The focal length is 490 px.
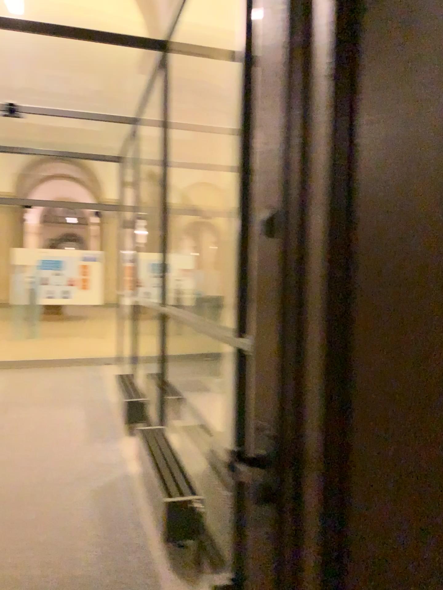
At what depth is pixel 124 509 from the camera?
287 cm

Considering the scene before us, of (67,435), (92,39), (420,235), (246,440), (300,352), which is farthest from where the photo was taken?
(67,435)

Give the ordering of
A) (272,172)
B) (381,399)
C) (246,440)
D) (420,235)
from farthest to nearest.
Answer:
(246,440)
(272,172)
(381,399)
(420,235)

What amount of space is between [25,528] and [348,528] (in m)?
2.51

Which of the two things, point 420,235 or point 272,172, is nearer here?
point 420,235

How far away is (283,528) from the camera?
872 mm

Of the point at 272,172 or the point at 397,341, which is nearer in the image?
the point at 397,341

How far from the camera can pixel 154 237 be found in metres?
3.88

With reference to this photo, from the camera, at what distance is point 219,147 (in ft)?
11.0

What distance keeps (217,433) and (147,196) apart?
6.33 ft

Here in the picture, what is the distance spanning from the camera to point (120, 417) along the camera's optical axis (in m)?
4.44

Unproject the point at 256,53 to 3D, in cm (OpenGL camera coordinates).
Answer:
(7, 45, -94)

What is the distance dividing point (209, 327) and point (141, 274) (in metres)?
1.82

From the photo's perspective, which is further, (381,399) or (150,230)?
(150,230)

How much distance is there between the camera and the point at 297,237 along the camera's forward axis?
81 centimetres

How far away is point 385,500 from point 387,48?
1.88 ft

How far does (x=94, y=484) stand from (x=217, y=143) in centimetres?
241

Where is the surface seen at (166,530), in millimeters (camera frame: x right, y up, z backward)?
(-280, -1241, -2527)

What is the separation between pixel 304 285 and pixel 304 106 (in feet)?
0.95

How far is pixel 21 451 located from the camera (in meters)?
3.75

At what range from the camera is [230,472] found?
2.91 ft

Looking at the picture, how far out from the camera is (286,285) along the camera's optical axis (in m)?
0.85

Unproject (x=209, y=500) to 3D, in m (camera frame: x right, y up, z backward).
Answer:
(-0.06, -1.13, -2.62)
